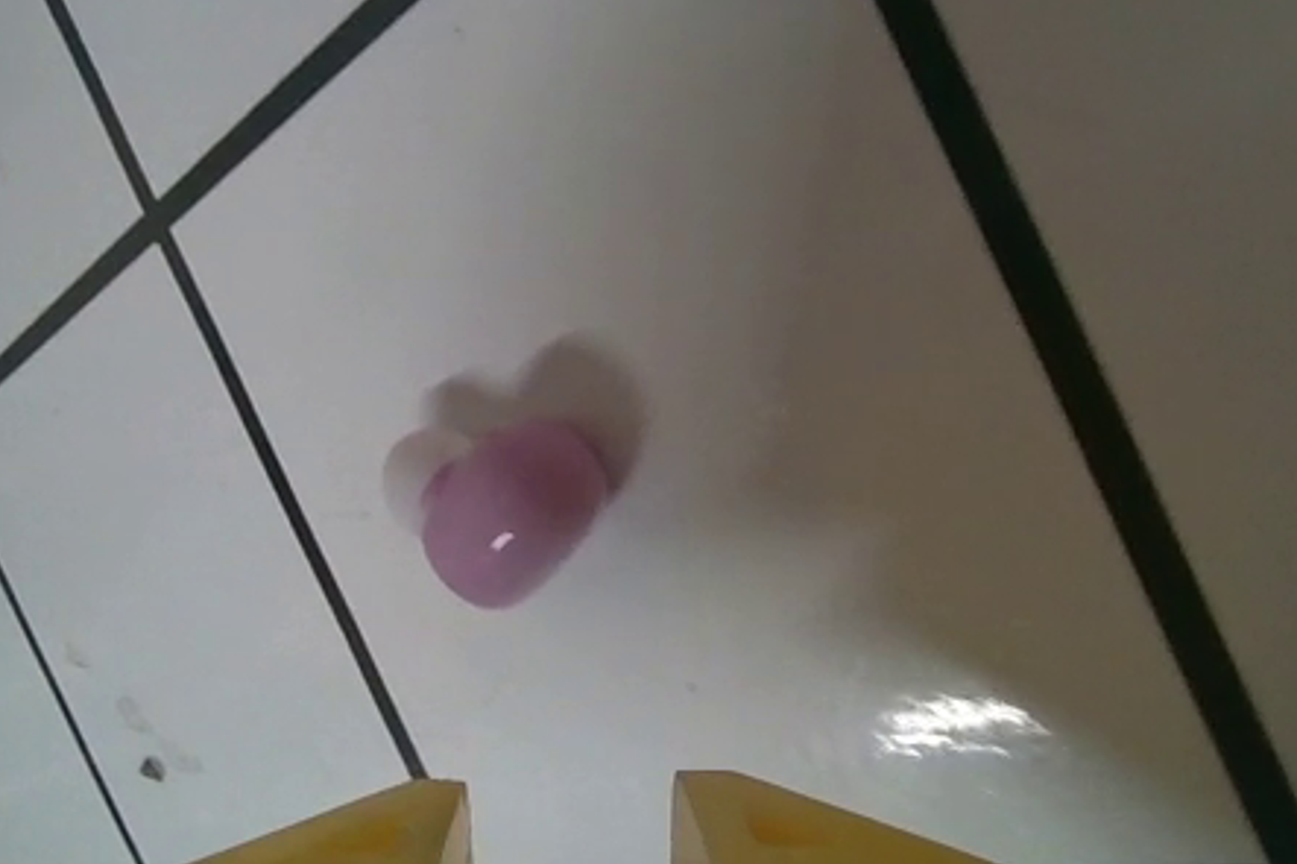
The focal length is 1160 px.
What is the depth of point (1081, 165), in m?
0.080
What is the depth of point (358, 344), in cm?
13.5
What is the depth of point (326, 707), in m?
0.163
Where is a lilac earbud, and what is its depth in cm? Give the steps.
Location: (510, 505)
Edges: (425, 543), (590, 443)
Apparent span = sqrt((590 - 425)^2 + (543 - 443)^2) = 193 px
Real span: about 1.9 cm
Distance from the camera = focal length * real span / apparent span = 1160 * 1.9 / 193 = 11.4 cm
